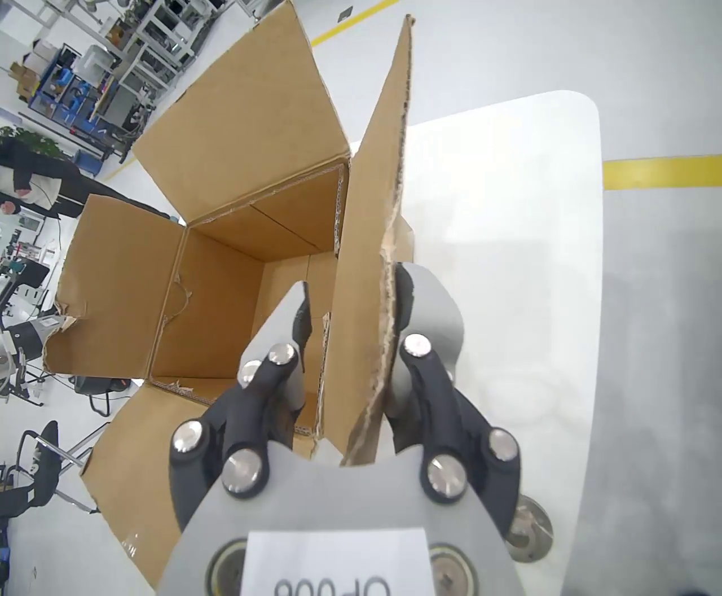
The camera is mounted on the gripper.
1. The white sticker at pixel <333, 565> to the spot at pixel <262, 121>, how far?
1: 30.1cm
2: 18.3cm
1
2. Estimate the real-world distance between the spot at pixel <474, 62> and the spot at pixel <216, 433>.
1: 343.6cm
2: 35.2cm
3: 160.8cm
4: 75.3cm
3
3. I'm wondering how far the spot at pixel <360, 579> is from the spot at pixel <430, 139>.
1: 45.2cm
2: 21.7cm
1
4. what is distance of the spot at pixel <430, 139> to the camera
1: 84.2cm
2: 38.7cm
2
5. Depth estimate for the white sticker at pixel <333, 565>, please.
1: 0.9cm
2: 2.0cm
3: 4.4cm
3
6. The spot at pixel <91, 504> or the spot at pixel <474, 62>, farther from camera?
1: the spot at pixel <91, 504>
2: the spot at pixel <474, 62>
1
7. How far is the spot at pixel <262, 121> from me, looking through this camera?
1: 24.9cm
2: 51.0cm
1
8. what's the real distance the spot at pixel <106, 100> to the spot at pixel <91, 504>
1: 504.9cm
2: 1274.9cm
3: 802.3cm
1
